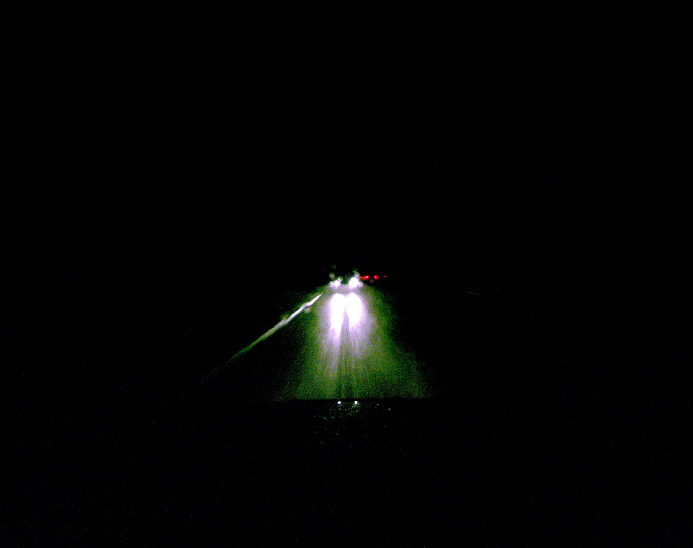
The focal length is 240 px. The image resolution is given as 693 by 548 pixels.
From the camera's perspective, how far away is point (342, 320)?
8.77m

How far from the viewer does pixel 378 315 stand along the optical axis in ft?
31.9

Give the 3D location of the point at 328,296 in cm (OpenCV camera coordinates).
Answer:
(-148, 151, 1848)

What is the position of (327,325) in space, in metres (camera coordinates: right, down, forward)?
(-0.69, 1.62, 8.08)

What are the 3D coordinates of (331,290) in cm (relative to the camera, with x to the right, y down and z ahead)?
(-166, 143, 2454)

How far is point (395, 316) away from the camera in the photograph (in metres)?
9.22

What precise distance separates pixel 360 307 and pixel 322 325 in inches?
170

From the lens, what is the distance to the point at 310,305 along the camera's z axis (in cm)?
1345

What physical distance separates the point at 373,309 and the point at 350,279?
41.8 ft

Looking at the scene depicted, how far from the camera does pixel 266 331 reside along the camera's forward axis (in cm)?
678

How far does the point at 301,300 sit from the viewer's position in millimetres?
14682

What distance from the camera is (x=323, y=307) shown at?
41.2 ft

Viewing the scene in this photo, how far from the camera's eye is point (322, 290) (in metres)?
22.2

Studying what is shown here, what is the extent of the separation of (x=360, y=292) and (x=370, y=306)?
873 centimetres

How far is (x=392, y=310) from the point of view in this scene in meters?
10.8
